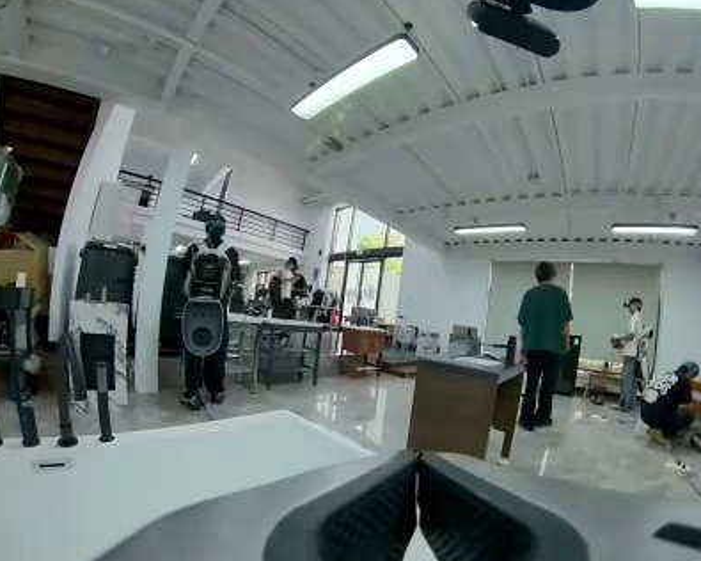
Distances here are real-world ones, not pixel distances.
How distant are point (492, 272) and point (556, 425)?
3302mm

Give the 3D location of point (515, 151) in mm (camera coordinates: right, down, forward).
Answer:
(1712, -1481, 2461)

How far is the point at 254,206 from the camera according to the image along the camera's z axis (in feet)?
21.800

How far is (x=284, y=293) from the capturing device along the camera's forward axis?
497.8 centimetres

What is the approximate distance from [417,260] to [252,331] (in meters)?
3.686

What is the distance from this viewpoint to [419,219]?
4587 mm

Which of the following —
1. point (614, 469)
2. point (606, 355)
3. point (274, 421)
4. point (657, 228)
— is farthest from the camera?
point (606, 355)

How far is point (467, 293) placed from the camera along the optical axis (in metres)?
4.876

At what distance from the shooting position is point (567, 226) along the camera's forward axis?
3.528 meters

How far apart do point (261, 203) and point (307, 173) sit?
3429 mm

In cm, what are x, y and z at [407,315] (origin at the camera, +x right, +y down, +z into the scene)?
(117.3, 71.9, 547.2)

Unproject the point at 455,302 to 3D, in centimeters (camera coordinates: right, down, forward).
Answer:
(205.7, 41.6, 499.7)

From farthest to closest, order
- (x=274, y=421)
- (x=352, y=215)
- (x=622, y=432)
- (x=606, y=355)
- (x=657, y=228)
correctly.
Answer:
(x=352, y=215) → (x=606, y=355) → (x=657, y=228) → (x=622, y=432) → (x=274, y=421)

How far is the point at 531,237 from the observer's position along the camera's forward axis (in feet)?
14.241

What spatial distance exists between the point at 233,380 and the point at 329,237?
12.627 feet

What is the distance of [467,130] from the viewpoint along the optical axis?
2402mm

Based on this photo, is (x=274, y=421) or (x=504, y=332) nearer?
(x=274, y=421)

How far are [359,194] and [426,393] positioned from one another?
351.7cm

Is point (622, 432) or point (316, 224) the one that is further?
point (316, 224)

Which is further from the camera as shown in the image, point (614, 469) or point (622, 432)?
point (622, 432)

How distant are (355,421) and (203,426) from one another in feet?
5.986

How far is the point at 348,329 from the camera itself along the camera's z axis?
414.6 cm

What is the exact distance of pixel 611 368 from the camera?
2.953m
